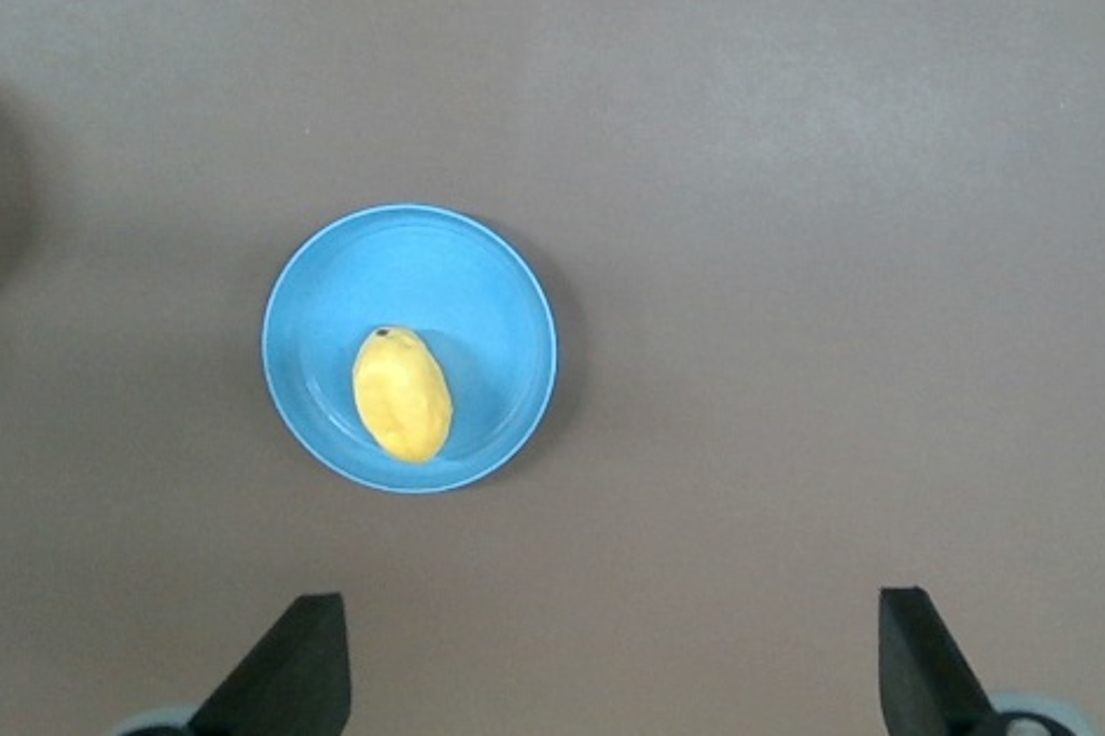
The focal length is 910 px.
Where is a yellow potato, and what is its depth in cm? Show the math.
Pixel: (400, 389)
Edge pixels: (379, 328), (423, 461)
Span in the image = √((423 − 379)² + (461 − 328)²) = 140 px
Real span ≈ 9.0 cm
Depth = focal length × real span ÷ span in the image = 910 × 9.0 ÷ 140 = 58.5 cm
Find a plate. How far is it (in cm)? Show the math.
Pixel: (417, 267)
Edge pixels: (262, 349), (557, 349)
Span in the image = 557 − 262 = 295 px
Real span ≈ 19.8 cm
Depth = focal length × real span ÷ span in the image = 910 × 19.8 ÷ 295 = 61.1 cm
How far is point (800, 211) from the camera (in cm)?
62.0
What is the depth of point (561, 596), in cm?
65.0
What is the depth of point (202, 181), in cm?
61.2
